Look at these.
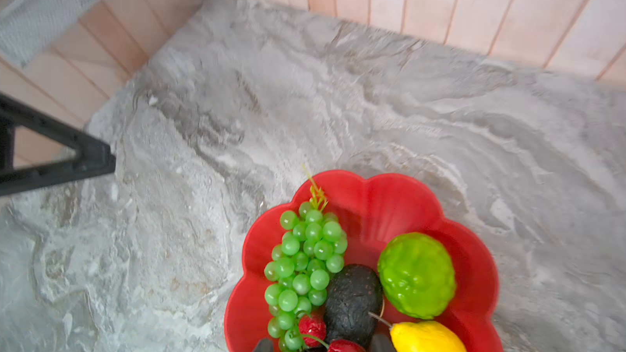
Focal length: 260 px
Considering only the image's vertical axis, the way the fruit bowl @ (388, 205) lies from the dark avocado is up.
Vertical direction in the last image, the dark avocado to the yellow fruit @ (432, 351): down.
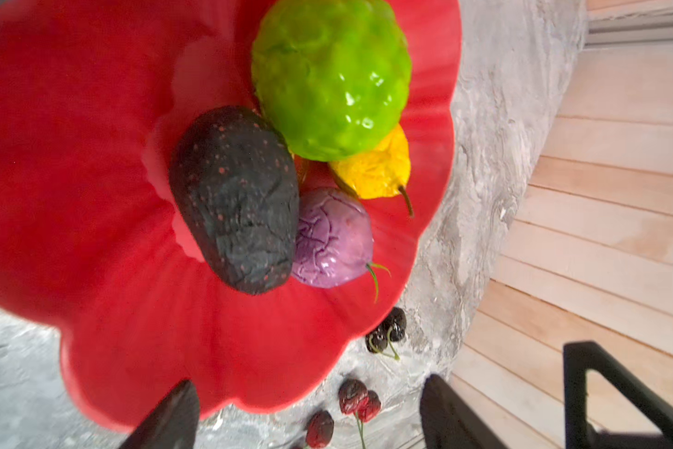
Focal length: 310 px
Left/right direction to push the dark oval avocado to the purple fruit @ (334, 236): right.
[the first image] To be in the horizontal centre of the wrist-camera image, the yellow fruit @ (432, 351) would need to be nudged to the left.
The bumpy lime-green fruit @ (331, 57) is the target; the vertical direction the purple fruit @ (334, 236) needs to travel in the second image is up.
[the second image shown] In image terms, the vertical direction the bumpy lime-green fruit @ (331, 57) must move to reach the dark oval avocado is down.
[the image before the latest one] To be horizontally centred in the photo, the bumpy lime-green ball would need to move left.
